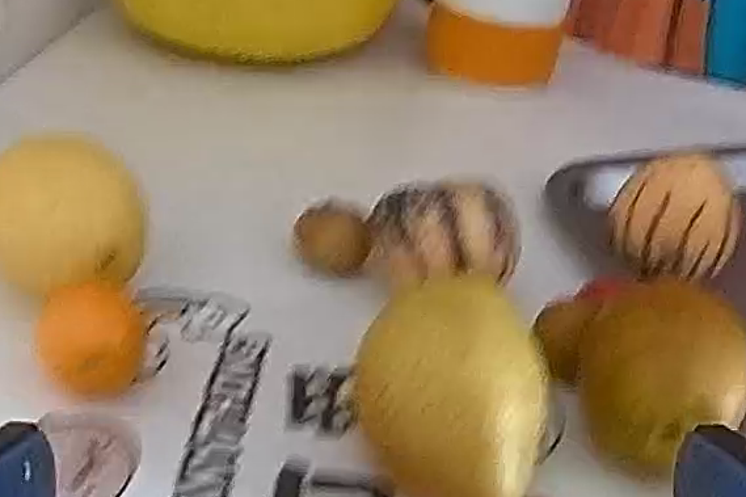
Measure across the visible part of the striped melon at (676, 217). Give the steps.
Physical span: about 5.2 cm
Opposite edges: (608, 217), (740, 217)
Span in pixels = 740 - 608 = 132 px
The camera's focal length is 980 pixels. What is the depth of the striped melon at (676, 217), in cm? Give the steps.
Distance = focal length * physical span / span in pixels = 980 * 5.2 / 132 = 38.6 cm
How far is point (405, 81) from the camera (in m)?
0.53
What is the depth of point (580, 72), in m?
0.59
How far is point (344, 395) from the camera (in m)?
0.29
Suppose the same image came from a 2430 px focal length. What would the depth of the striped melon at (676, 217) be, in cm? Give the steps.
Distance = focal length * physical span / span in pixels = 2430 * 5.2 / 132 = 95.7 cm
